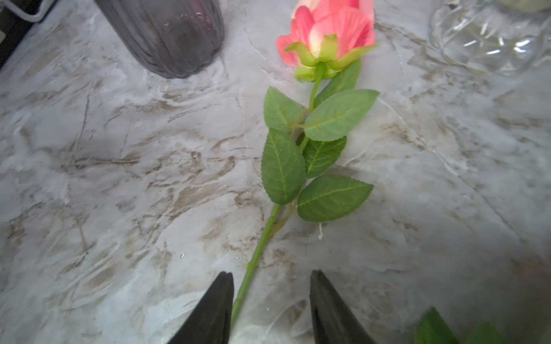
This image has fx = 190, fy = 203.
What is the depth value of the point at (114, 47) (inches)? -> 10.0 in.
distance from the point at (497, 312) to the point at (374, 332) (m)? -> 0.071 m.
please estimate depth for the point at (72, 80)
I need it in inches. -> 9.7 in.
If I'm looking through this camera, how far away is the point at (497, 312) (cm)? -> 11.4 cm.
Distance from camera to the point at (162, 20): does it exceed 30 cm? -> No.
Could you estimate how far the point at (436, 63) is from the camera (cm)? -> 17.0 cm.
